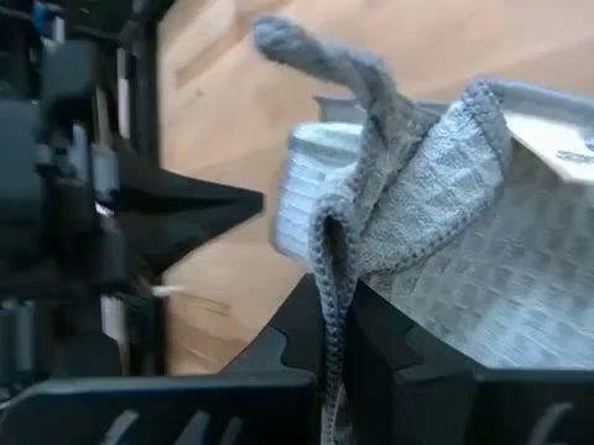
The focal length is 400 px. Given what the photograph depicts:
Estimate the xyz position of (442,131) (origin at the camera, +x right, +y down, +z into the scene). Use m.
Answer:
(0.041, -0.026, 0.114)

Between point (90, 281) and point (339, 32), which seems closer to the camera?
point (90, 281)

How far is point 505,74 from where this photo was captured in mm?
150

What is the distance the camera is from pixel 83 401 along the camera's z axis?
0.035 metres

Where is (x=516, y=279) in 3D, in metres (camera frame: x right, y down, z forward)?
(0.076, 0.020, 0.140)

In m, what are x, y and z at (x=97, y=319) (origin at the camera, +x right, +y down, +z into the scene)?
(-0.090, 0.044, 0.179)

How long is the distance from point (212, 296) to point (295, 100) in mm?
188

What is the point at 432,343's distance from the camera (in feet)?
0.222

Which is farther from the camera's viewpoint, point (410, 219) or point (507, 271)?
point (507, 271)

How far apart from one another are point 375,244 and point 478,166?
0.118 ft

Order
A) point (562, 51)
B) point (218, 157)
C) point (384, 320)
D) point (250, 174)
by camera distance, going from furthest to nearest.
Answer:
point (218, 157)
point (250, 174)
point (562, 51)
point (384, 320)

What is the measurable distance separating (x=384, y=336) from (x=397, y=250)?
4.8 centimetres

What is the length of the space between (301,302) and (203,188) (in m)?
0.137

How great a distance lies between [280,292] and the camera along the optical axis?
0.890ft

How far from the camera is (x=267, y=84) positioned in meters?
0.275

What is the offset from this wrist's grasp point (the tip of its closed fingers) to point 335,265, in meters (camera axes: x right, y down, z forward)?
(-0.001, -0.009, -0.017)

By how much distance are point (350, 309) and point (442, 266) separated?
0.261ft

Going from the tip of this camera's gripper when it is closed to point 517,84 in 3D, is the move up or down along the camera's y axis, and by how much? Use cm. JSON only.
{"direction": "up", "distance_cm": 6.5}

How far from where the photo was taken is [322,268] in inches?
3.49

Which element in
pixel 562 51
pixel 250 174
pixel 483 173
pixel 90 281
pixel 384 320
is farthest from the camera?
pixel 250 174

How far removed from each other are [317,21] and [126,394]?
0.242 m

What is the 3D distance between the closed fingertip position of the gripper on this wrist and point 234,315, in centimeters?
22.9

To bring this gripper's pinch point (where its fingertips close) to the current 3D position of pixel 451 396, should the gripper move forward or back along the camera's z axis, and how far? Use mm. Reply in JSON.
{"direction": "back", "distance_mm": 66}

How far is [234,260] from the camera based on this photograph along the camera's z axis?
320 mm

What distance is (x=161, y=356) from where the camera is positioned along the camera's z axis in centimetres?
44.3

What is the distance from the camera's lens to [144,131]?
1.456 ft
